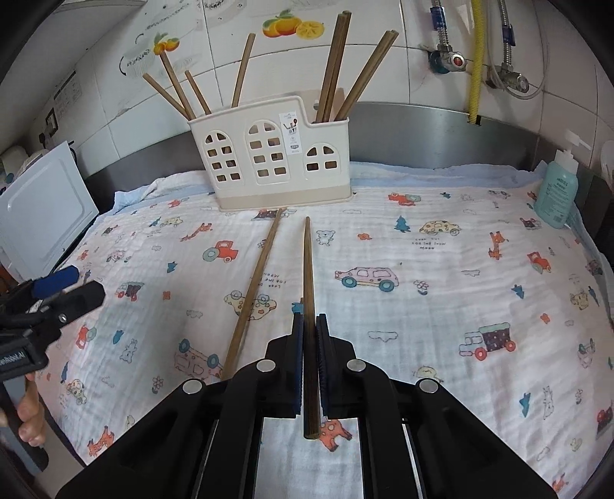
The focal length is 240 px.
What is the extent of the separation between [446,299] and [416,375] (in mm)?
73

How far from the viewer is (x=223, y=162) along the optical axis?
269 millimetres

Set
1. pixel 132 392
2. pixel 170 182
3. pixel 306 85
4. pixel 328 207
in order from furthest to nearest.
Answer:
pixel 170 182
pixel 306 85
pixel 328 207
pixel 132 392

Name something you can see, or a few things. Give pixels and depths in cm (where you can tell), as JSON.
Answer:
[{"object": "cream chopstick caddy", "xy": [269, 154], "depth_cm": 25.5}, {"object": "printed muslin cloth", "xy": [461, 238], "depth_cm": 21.9}, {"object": "held chopstick", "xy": [307, 276]}]

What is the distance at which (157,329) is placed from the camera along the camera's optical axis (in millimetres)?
188

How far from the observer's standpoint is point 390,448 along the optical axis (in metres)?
0.041

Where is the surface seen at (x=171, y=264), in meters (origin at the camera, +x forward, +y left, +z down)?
(0.254, 0.164, 0.004)

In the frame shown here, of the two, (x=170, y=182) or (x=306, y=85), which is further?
(x=170, y=182)

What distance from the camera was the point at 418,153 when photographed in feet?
1.137

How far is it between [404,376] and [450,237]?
6.39 inches

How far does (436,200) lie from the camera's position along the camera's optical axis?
0.277 metres

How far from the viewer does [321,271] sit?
0.706 feet

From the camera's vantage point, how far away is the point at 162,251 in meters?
0.275

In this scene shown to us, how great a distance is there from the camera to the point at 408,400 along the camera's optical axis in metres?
0.062

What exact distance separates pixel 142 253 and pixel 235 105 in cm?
23.6

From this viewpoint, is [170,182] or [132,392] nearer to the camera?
[132,392]

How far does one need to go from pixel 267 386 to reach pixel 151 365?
16.1cm

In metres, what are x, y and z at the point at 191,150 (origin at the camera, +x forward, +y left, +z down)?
(0.385, 0.223, -0.215)
